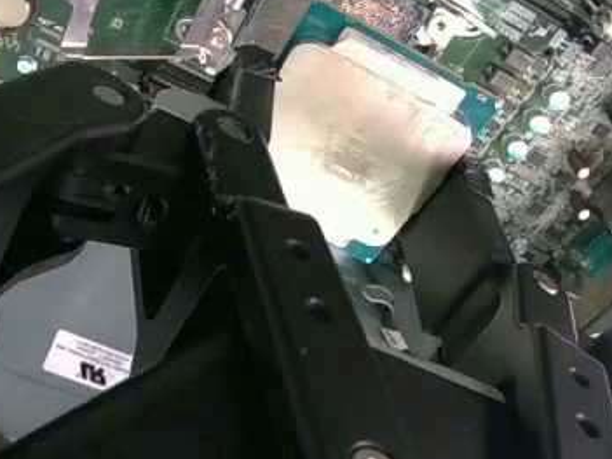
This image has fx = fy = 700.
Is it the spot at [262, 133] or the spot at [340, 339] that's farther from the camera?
The spot at [262, 133]
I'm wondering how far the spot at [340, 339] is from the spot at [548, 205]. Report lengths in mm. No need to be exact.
254 mm
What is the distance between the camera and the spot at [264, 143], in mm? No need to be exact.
111 mm
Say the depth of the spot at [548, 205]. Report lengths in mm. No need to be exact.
306 mm
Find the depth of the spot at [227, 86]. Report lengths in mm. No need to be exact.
136 mm
